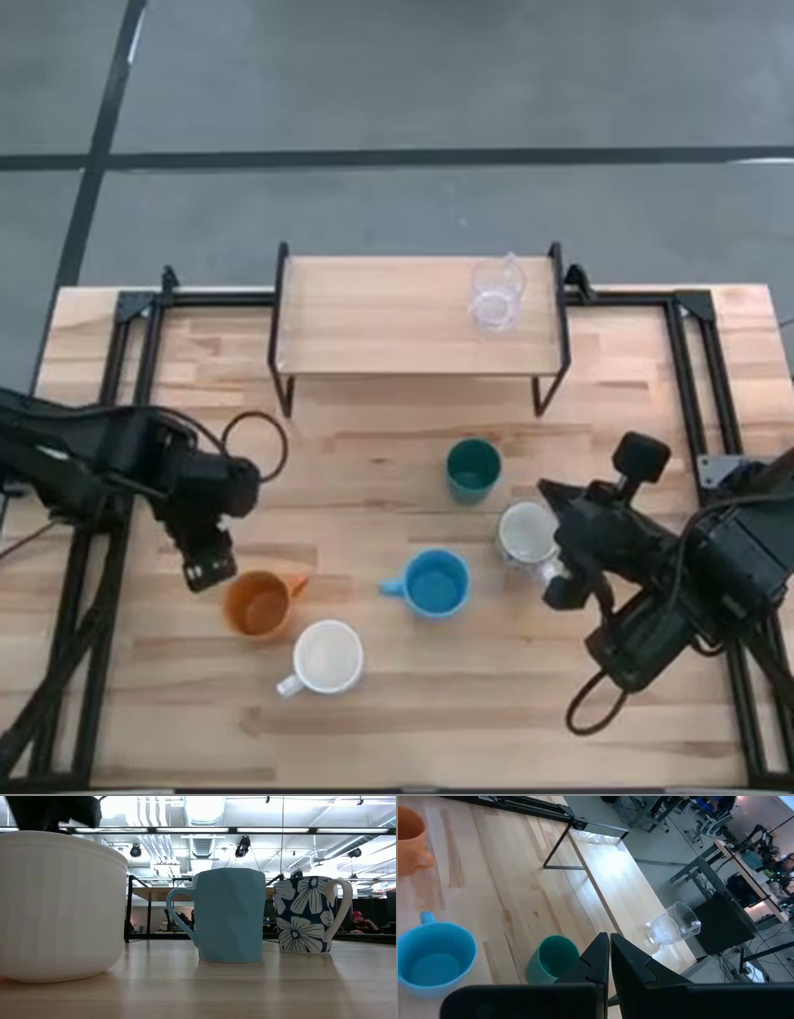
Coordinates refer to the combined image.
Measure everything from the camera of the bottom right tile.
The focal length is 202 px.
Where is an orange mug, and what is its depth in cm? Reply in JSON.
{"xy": [410, 840], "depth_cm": 31.0}
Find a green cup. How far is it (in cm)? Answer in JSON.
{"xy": [553, 958], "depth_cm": 40.1}
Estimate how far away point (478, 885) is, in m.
0.44
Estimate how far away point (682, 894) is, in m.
3.08
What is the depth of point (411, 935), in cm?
25.1
